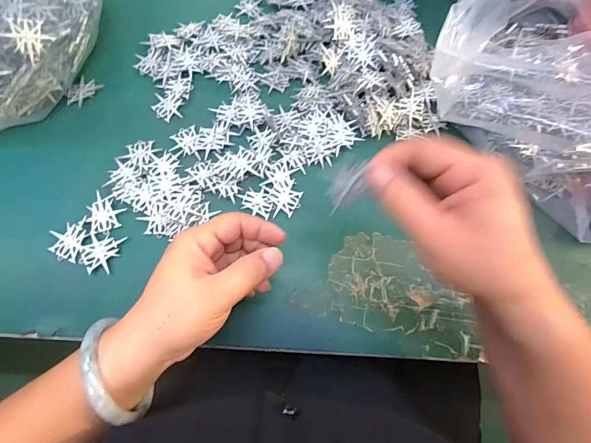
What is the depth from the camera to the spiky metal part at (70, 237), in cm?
31.3
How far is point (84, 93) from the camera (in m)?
0.38
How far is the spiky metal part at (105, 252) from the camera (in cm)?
31.2
